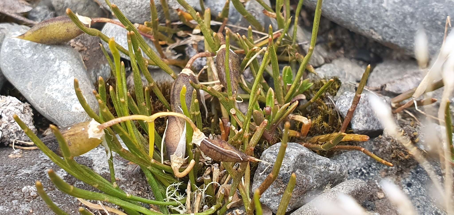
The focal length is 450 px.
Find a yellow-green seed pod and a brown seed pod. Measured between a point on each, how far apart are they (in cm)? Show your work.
Yellow-green seed pod: at (54, 30), depth ≈ 11.4 cm
Brown seed pod: at (176, 107), depth ≈ 10.4 cm
Offset in the image plane ≈ 3.8 cm
Depth offset = 11.4 − 10.4 = 1.0 cm
Straight-line distance = √(offset in the image plane² + depth offset²) = √(3.8² + 1.0²) = 3.9 cm
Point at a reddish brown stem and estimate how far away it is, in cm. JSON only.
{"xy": [350, 147], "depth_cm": 10.5}
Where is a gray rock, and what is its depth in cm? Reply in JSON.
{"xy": [305, 173], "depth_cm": 9.9}
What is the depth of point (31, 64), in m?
0.114
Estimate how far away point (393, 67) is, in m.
0.133
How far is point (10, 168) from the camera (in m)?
0.100
